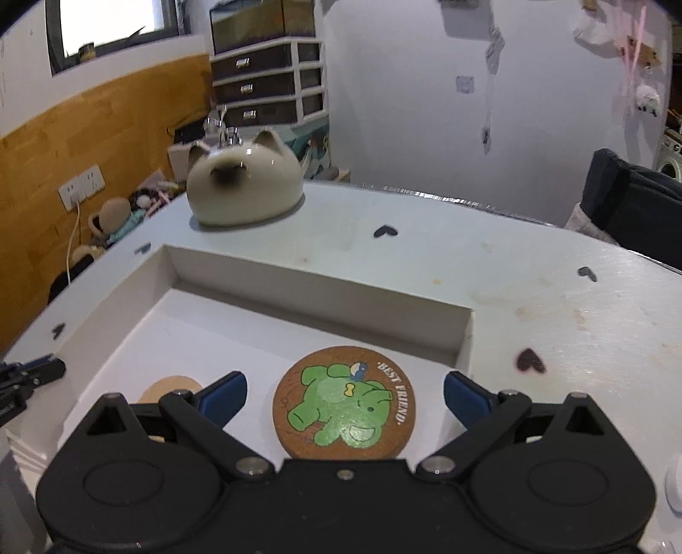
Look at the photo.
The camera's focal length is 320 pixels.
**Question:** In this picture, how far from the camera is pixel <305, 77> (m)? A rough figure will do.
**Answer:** 0.81 meters

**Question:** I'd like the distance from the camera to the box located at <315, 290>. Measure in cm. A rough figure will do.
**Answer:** 26 centimeters

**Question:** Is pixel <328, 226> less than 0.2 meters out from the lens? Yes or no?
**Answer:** No

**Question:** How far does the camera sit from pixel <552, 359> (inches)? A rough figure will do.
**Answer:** 9 inches

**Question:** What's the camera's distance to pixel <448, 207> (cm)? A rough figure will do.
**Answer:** 42 centimeters

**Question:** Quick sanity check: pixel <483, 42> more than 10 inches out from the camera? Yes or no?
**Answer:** Yes

